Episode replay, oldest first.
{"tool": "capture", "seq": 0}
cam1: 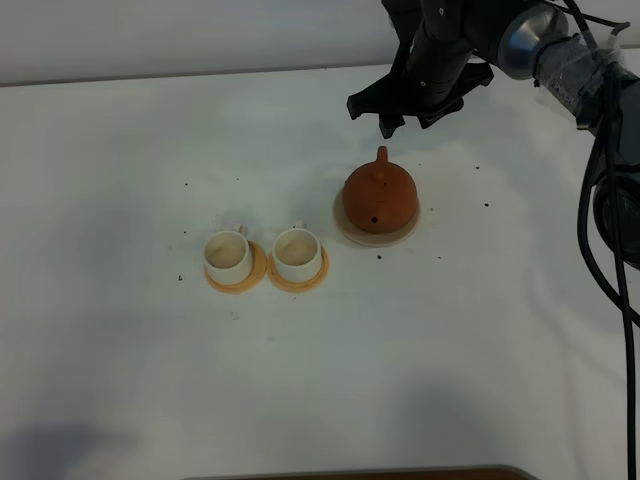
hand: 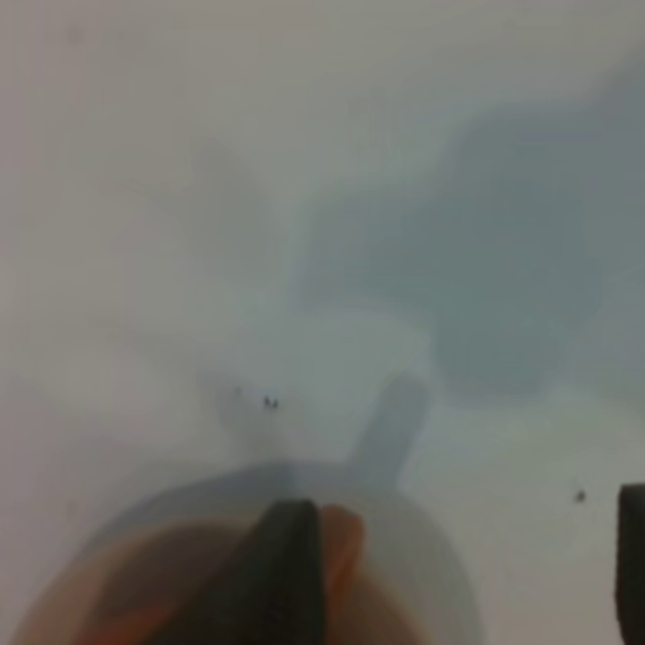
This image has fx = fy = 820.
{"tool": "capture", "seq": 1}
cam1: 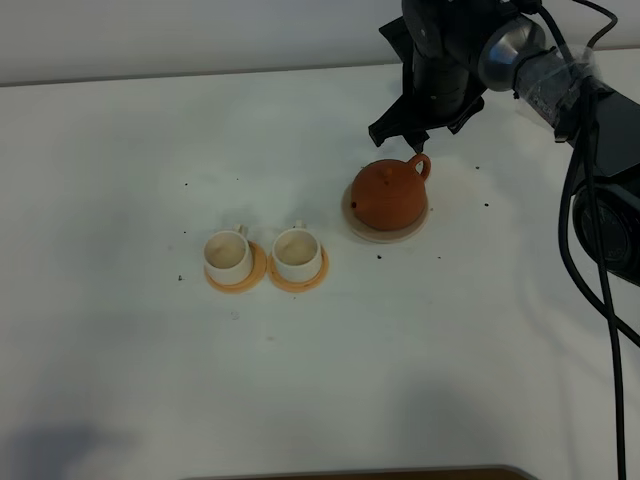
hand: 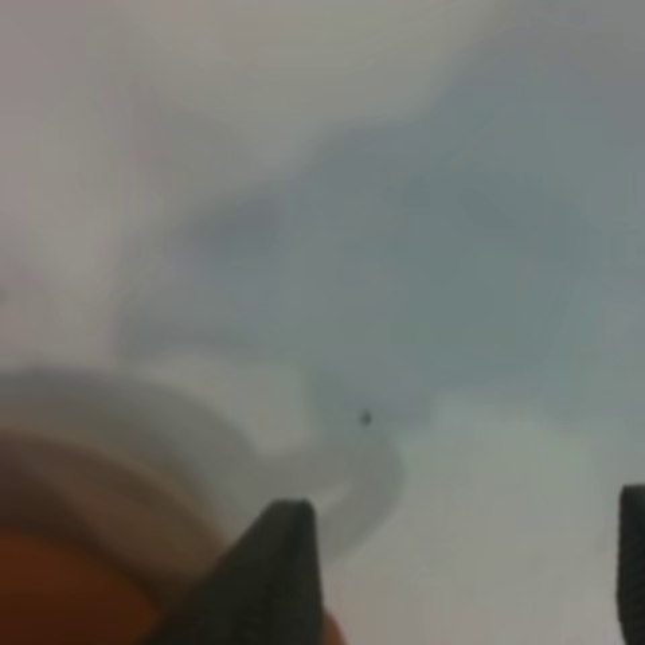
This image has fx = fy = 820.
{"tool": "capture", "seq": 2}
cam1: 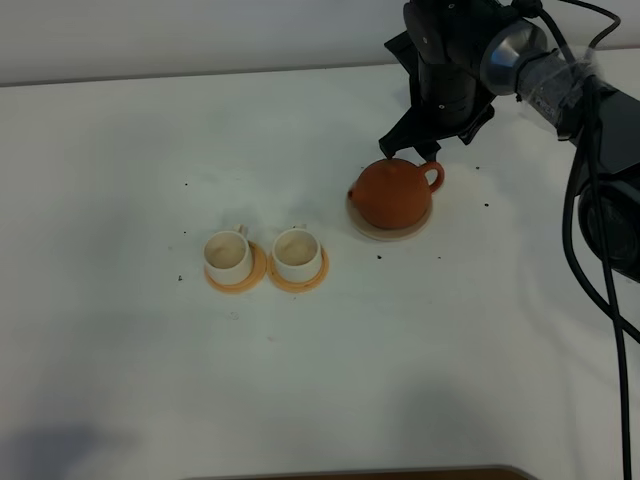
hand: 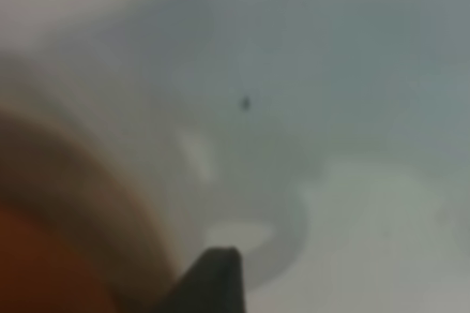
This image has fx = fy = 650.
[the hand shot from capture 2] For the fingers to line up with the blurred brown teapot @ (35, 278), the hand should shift 7 cm to the left.
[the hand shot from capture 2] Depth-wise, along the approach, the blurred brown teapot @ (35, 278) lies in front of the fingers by 3 cm.
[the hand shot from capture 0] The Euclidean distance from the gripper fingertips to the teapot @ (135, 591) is 11 cm.
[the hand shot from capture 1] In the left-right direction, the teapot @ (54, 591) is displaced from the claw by 8 cm to the left.
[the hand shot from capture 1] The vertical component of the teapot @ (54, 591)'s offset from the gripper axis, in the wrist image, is 4 cm down.
